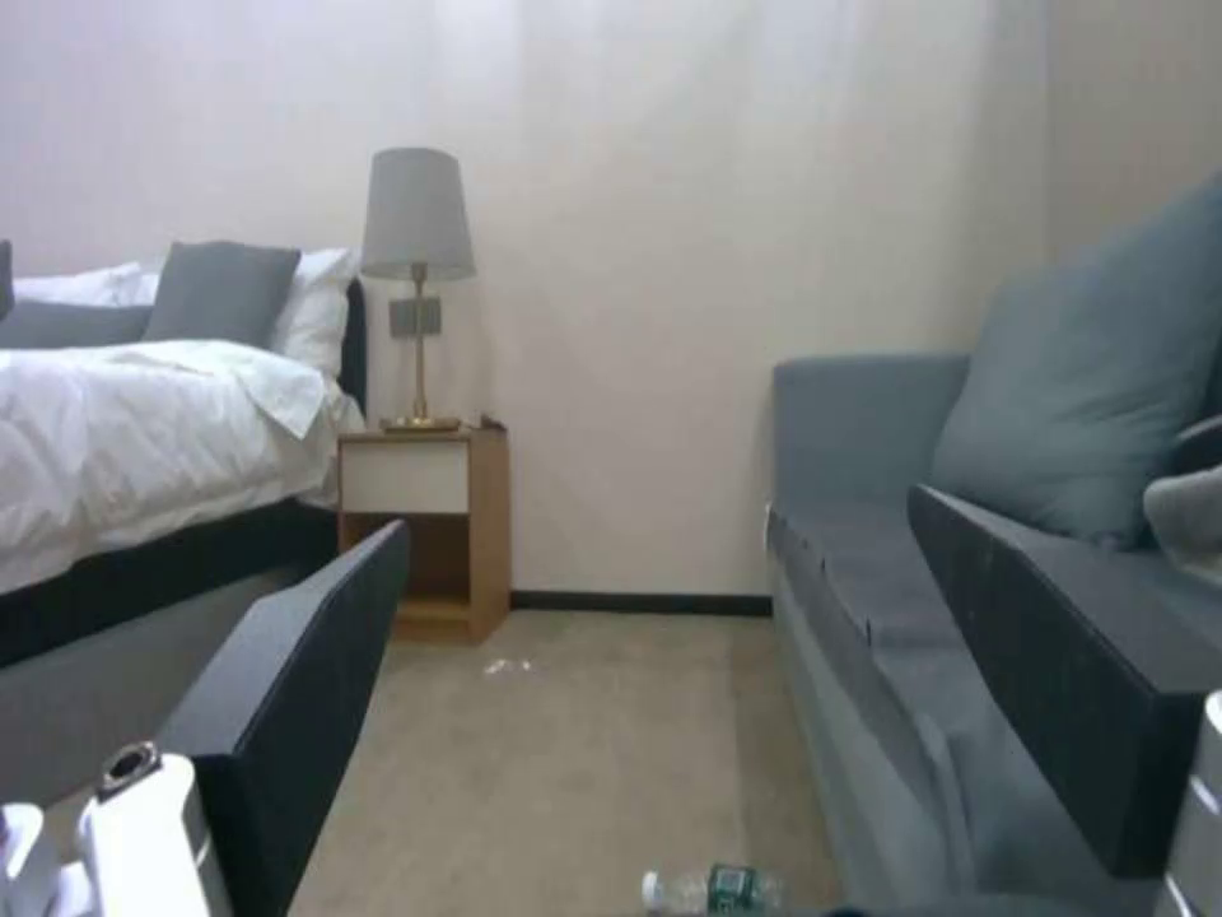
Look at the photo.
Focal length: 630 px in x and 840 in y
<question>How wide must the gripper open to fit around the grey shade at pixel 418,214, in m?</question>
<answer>0.26 meters</answer>
